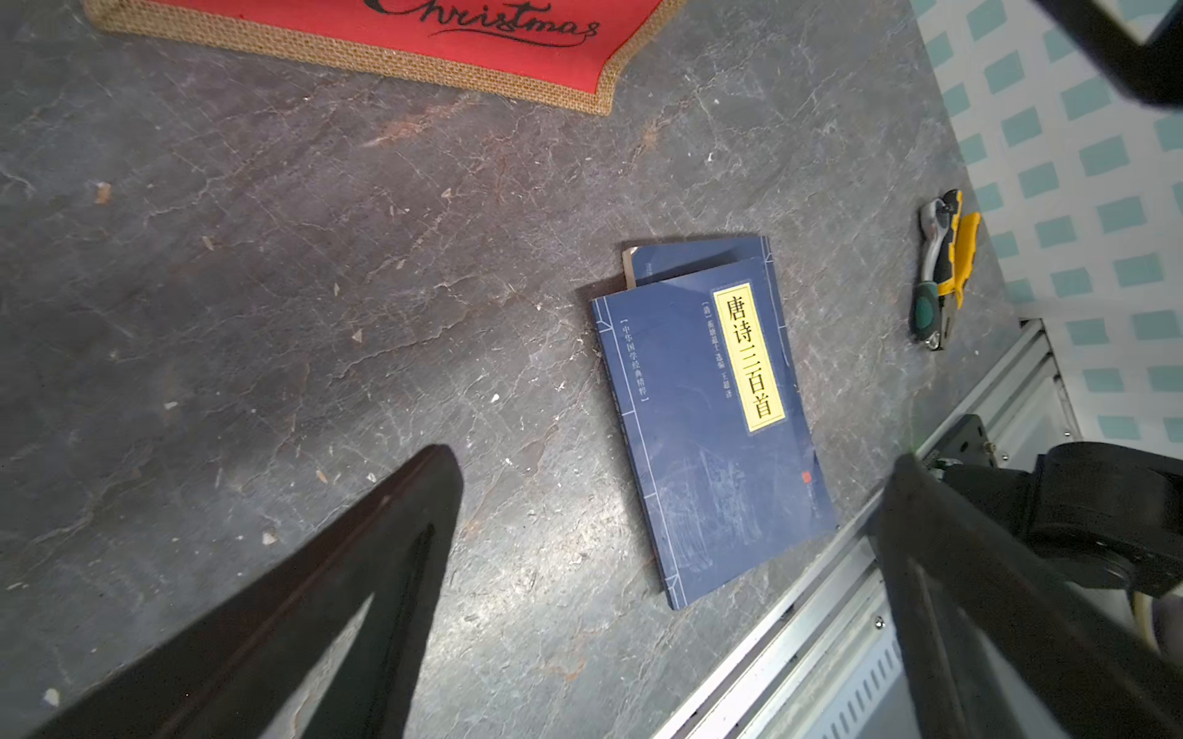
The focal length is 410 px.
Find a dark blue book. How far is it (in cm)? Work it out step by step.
Pixel: (696, 358)
Edges: (678, 276), (753, 567)
Span in the image = sqrt((753 - 678)**2 + (567 - 276)**2) = 301 px
True span ~ 19.0 cm
Depth = focal length * true span / span in the image = 410 * 19.0 / 301 = 25.9 cm
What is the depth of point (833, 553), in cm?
33.7
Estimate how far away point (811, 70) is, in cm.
35.6
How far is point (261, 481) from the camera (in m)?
0.189
